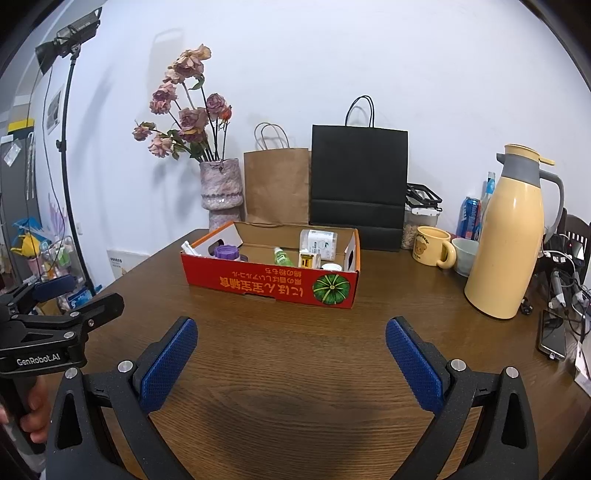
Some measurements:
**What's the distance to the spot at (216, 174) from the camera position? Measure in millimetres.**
588 mm

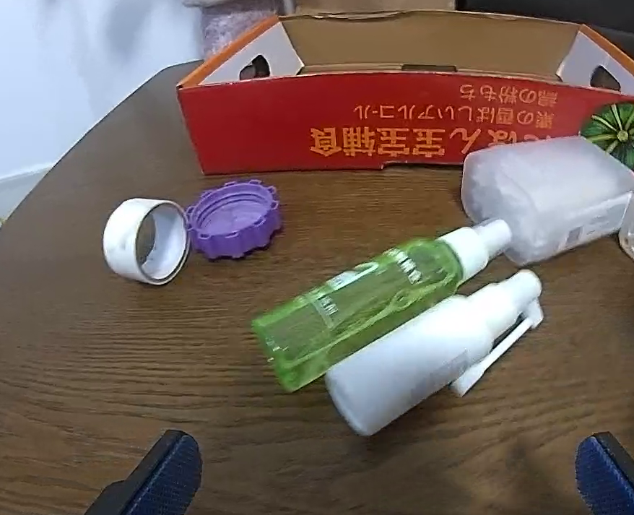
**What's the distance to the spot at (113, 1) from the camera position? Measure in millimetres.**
570 mm

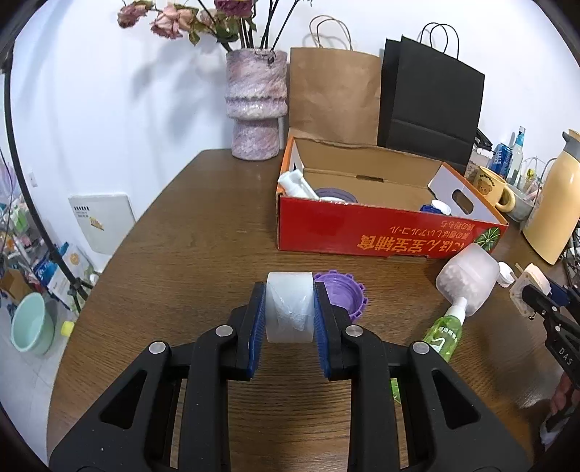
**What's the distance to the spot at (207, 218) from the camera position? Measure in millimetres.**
287 mm

